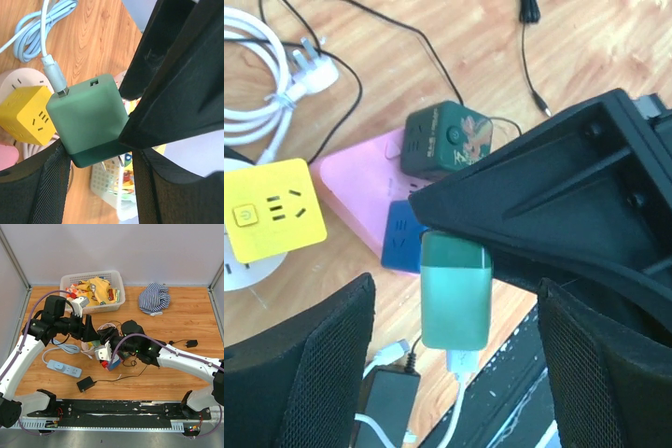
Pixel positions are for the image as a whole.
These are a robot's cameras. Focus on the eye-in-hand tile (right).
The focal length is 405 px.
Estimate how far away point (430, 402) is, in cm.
40.4
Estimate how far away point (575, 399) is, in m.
0.097
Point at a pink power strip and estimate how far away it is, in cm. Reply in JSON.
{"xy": [366, 182], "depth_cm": 33.7}
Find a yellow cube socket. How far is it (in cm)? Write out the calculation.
Pixel: (268, 211)
Endpoints: (258, 166), (282, 253)
Apparent span = sqrt((282 - 258)^2 + (253 - 166)^2) = 90 px
Physical span ≈ 5.8 cm
Depth = focal length * physical span / apparent span = 405 * 5.8 / 90 = 26.1 cm
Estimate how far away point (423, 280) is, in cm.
15.2
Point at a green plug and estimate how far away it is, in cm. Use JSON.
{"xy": [457, 289], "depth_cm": 15.0}
